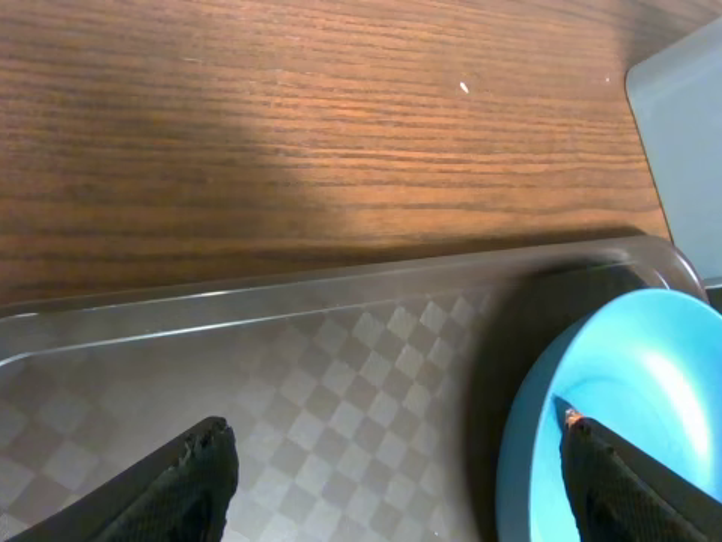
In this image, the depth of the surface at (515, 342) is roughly 25.2 cm.
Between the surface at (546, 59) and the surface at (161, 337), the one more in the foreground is the surface at (161, 337).
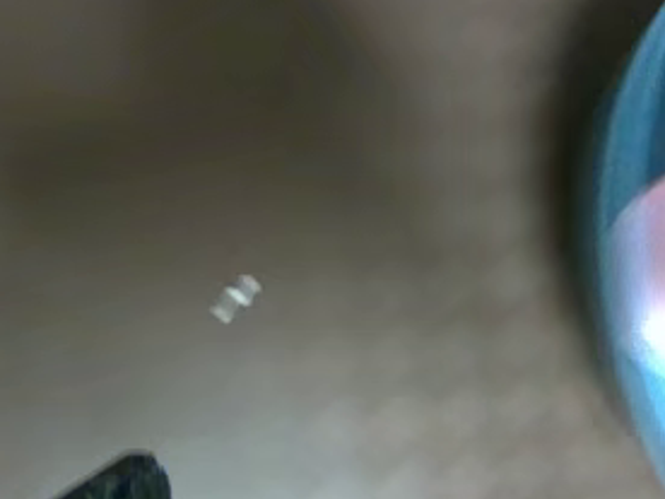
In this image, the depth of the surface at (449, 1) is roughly 22.3 cm.
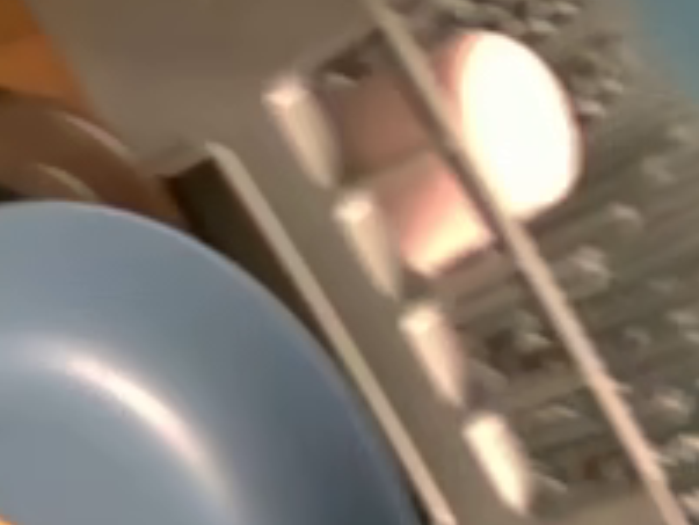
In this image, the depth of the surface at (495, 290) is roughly 34.6 cm.
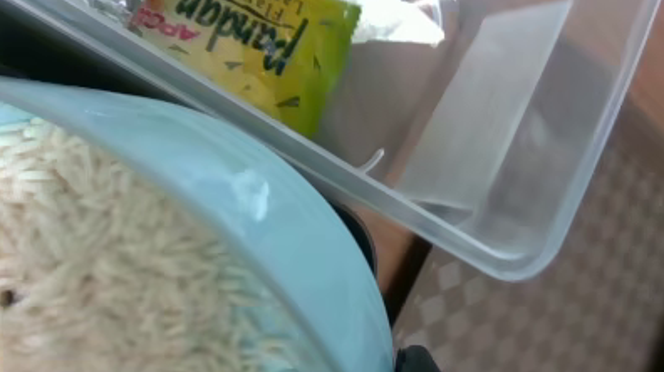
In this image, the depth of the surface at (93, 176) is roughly 11.2 cm.
